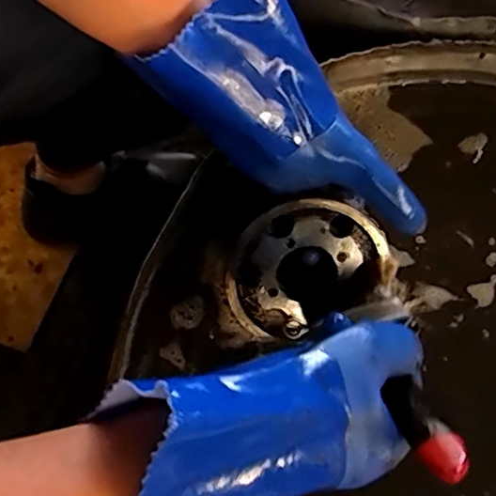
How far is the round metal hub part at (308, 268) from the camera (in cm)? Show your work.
Opposite edges: (231, 311), (376, 222)
Actual size ~ 13.4 cm
Apparent size = sqrt((376 - 231)**2 + (311 - 222)**2) = 170 px
Focal length ~ 580 px
Distance from the camera = focal length * actual size / apparent size = 580 * 13.4 / 170 = 45.7 cm
